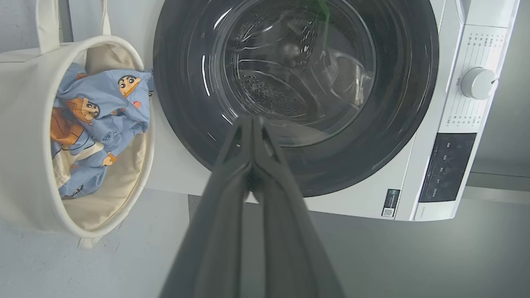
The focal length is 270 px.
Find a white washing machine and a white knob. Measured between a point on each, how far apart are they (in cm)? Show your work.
White washing machine: at (313, 14), depth ≈ 53.0 cm
White knob: at (480, 81), depth ≈ 52.8 cm
Gap in the image plane ≈ 35.8 cm
Depth gap = 53.0 − 52.8 = 0.2 cm
Total distance = √(gap in the image plane² + depth gap²) = √(35.8² + 0.2²) = 35.8 cm
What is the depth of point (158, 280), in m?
1.141
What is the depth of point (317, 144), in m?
0.576
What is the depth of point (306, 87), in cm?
56.7
